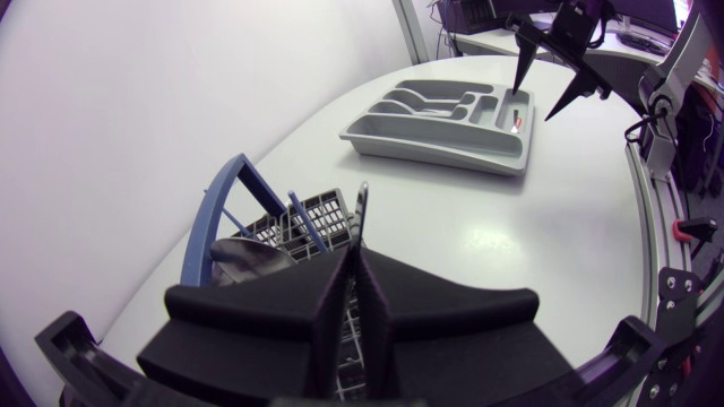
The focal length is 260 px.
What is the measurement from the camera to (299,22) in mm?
742

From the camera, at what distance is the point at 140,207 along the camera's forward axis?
0.487 meters

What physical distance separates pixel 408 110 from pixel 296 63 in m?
0.456

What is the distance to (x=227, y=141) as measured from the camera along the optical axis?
2.162 ft

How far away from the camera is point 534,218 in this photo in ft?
0.908

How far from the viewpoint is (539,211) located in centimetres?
28.1

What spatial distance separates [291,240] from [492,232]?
24.7cm

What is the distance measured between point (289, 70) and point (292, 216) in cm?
65.6

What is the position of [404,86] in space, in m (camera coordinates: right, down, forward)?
(0.143, -0.264, 0.647)

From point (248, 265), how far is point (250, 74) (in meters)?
0.705

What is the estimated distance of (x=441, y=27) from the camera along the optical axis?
1306mm

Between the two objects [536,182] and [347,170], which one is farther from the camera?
[347,170]

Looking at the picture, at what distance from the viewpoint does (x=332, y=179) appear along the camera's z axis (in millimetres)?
513

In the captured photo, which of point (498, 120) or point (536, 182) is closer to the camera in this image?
point (536, 182)

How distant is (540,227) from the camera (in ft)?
0.865

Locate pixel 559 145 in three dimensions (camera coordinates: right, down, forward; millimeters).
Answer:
(373, -70, 344)

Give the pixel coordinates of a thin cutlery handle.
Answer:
(362, 209)
